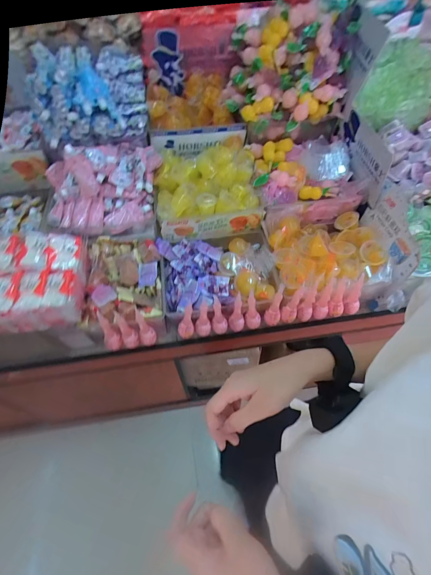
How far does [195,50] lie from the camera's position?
2.846 feet

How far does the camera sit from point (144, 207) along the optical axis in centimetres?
84.4

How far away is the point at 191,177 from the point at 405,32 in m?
0.880

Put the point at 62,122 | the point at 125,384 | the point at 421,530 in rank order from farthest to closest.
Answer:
1. the point at 125,384
2. the point at 62,122
3. the point at 421,530

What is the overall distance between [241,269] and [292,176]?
0.327 meters

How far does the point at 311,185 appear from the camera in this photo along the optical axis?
0.919 metres

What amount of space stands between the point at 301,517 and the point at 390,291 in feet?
2.259

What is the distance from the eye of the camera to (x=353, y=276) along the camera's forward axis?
2.680ft

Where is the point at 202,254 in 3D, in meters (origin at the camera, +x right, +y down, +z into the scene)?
(-0.038, -0.096, 0.871)

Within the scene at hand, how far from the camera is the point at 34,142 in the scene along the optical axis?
34.61 inches

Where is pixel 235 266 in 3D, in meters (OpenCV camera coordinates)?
(0.058, -0.060, 0.870)

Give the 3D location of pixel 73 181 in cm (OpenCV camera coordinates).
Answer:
(-38.5, -28.7, 81.7)

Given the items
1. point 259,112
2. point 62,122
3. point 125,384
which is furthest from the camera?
point 125,384

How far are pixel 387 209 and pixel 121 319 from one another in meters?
0.765

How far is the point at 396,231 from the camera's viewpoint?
802mm

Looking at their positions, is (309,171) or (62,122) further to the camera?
(309,171)

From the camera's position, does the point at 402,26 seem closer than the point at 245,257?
No

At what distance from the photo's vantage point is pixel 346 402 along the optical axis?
0.341 m

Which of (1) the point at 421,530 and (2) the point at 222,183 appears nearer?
(1) the point at 421,530

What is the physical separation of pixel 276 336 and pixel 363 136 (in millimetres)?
671

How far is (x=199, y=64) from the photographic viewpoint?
0.919 meters

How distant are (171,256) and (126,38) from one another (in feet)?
1.973

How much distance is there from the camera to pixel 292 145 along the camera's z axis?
0.961 meters
